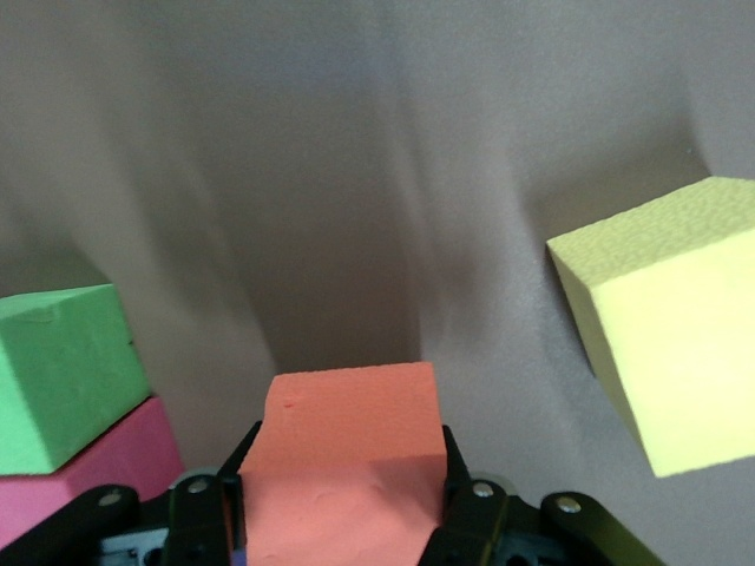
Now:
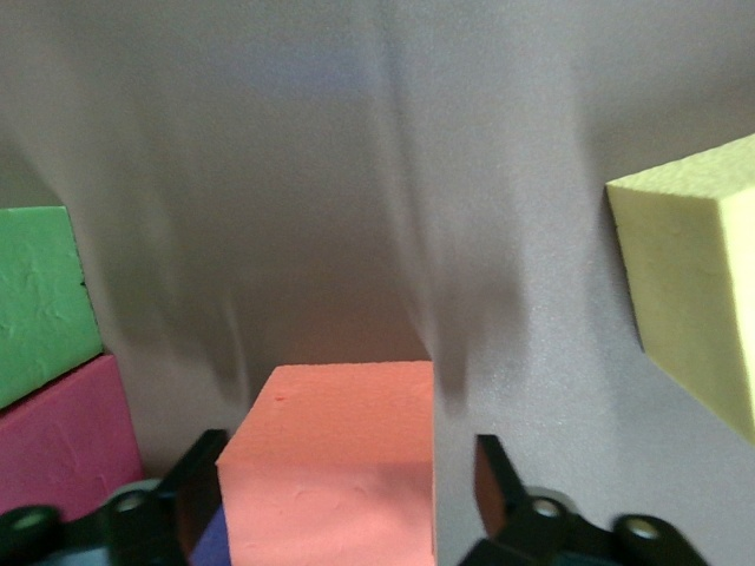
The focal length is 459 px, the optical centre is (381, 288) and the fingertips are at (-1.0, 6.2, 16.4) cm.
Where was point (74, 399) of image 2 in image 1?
[132, 436]
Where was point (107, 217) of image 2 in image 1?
[148, 286]
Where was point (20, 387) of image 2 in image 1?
[90, 433]
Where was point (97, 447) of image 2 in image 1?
[153, 473]
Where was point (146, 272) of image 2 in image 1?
[182, 327]
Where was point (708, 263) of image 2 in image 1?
[598, 329]
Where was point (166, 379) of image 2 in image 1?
[203, 411]
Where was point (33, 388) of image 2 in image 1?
[100, 432]
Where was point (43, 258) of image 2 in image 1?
[99, 329]
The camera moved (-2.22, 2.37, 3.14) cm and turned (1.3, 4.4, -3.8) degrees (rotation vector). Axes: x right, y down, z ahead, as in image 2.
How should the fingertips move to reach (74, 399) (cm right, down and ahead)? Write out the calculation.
Match in image 1: (132, 436)
Lens distortion: small
Corrected for the turn = (132, 436) rotated by (-1.3, -4.4, 3.8) degrees = (72, 436)
Parallax in y = 436 - 399 = 37 px
Pixels from centre = 436 - 288 = 148 px
Depth = (focal length · move down - pixels from centre · move ahead) / parallax = (459 · 2.37 - 148 · 3.14) / 37 = (1087.83 - 464.72) / 37 = 623.11 / 37 = 16.8 cm
Right of the camera = (x - centre x) · depth / focal length = (74 - 381) · 16.8 / 459 = -11.2 cm
Down from the camera = (y - centre y) · depth / focal length = (399 - 288) · 16.8 / 459 = 4.1 cm
From the fingertips = (right, down, depth) - fingertips = (-11.2, 4.1, 16.8) - (-1.0, 6.2, 16.4) = (-10.2, -2.1, 0.4) cm
Is that point where the fingertips would close? no
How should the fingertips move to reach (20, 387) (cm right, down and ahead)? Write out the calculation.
Match in image 1: (90, 433)
Lens distortion: small
Corrected for the turn = (90, 433) rotated by (-1.3, -4.4, 3.8) degrees = (25, 431)
Parallax in y = 431 - 387 = 44 px
Pixels from centre = 431 - 288 = 143 px
Depth = (focal length · move down - pixels from centre · move ahead) / parallax = (459 · 2.37 - 143 · 3.14) / 44 = (1087.83 - 449.02) / 44 = 638.81 / 44 = 14.5 cm
Right of the camera = (x - centre x) · depth / focal length = (20 - 381) · 14.5 / 459 = -11.4 cm
Down from the camera = (y - centre y) · depth / focal length = (387 - 288) · 14.5 / 459 = 3.1 cm
From the fingertips = (right, down, depth) - fingertips = (-11.4, 3.1, 14.5) - (-1.0, 6.2, 16.4) = (-10.4, -3.1, -1.9) cm
Is that point where the fingertips would close? no
